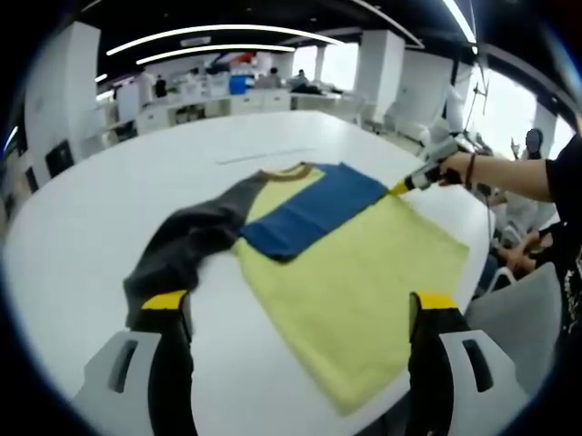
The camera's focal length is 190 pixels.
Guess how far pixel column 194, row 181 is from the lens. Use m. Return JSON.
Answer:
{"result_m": 0.386}
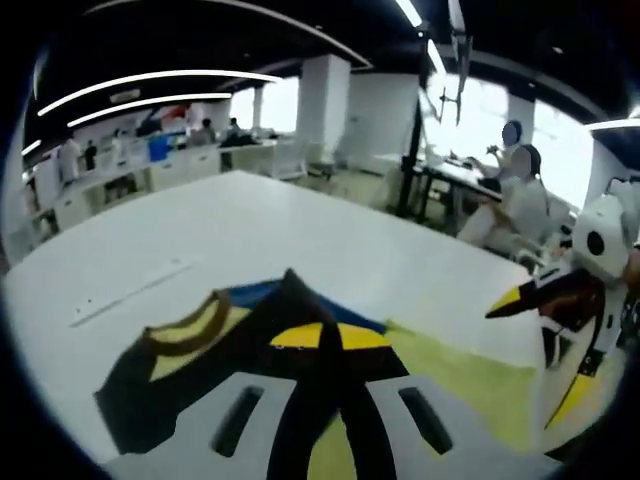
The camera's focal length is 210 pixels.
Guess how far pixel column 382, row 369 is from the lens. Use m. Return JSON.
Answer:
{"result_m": 0.063}
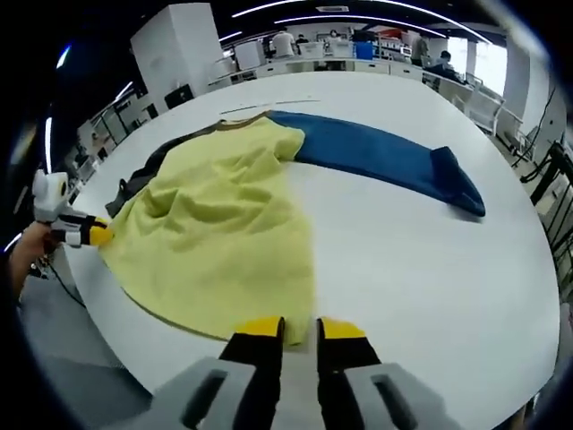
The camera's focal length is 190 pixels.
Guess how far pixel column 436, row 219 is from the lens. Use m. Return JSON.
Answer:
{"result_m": 0.148}
